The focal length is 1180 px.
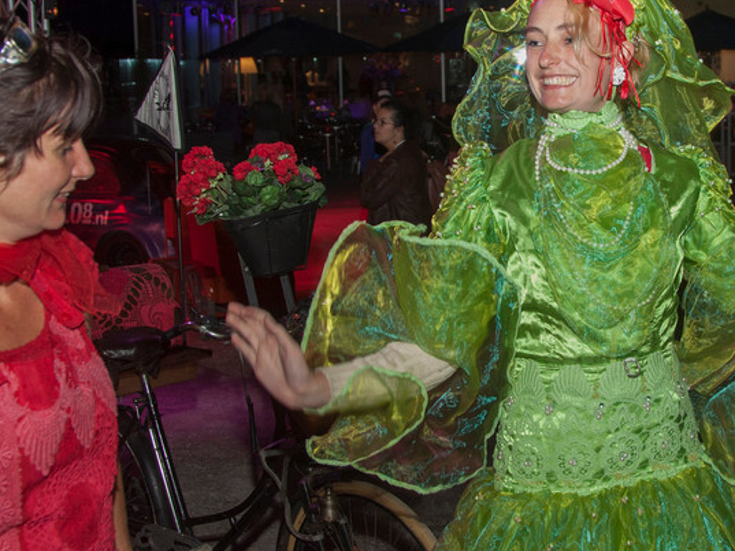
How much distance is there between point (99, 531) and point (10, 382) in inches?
11.7

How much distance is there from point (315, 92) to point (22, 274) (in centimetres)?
2129

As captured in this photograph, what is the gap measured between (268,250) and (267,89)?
750 inches

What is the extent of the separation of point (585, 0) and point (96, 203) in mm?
8513

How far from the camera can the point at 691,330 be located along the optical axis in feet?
9.29

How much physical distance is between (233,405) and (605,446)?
523 cm

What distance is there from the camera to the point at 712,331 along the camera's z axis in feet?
9.15

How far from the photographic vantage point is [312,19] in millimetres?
22807

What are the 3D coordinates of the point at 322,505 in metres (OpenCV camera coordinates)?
(-0.13, 0.69, 3.65)

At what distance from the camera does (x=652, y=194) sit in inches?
100

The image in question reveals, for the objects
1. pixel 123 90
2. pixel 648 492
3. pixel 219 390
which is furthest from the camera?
pixel 123 90

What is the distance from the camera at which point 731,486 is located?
2648 mm

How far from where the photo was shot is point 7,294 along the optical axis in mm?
1887

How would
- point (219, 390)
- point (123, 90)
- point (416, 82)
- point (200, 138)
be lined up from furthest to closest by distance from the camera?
1. point (416, 82)
2. point (200, 138)
3. point (123, 90)
4. point (219, 390)

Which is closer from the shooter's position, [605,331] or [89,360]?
[89,360]

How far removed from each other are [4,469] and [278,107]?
754 inches

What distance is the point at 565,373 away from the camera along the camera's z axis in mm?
2539

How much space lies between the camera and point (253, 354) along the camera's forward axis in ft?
7.25

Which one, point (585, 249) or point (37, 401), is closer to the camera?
point (37, 401)

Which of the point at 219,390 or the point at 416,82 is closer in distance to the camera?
the point at 219,390

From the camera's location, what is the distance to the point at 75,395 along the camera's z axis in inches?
74.6

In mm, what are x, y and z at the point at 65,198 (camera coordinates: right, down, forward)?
(-467, -122, 1887)

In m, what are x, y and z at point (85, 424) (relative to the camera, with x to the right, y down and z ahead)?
(-0.43, 0.23, 1.90)
